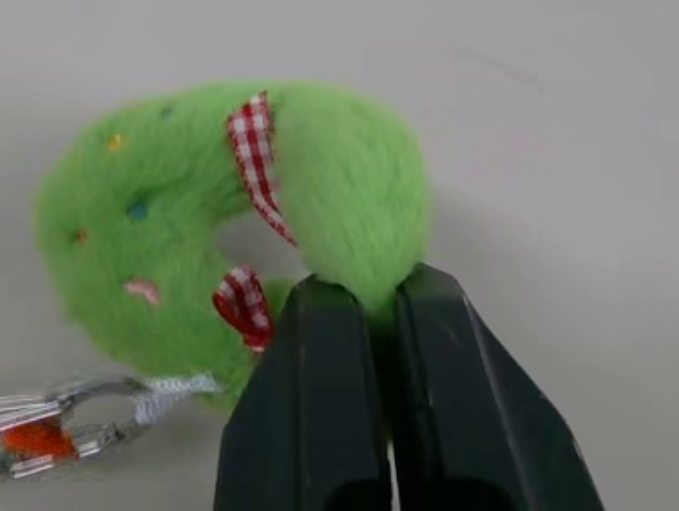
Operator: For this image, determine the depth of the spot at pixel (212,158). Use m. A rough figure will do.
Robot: Roughly 0.11 metres from the viewpoint.
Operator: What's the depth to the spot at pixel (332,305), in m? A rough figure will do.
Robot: I'd estimate 0.08 metres.
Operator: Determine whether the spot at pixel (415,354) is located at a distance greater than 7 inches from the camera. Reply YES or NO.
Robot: NO
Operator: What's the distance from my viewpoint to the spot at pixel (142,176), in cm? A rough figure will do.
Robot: Close to 11 centimetres.
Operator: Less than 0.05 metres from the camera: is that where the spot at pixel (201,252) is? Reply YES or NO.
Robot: NO
